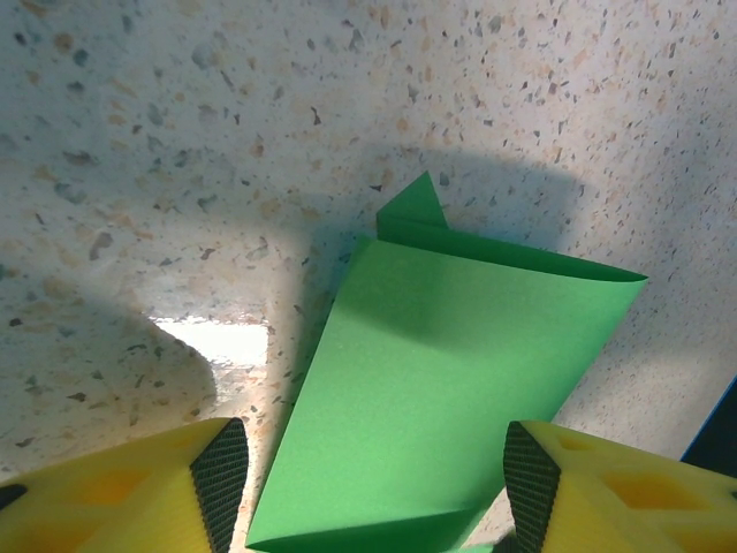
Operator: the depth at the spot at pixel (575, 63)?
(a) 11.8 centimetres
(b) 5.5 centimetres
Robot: (a)
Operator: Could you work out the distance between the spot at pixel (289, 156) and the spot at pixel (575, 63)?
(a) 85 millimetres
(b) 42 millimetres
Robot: (a)
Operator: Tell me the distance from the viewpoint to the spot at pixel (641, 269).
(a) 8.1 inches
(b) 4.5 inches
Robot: (a)
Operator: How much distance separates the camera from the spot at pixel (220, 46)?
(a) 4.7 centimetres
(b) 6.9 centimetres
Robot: (b)
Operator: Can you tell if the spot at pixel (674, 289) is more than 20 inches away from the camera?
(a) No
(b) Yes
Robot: (a)
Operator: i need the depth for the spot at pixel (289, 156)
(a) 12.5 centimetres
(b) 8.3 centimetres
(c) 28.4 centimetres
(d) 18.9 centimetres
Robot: (b)
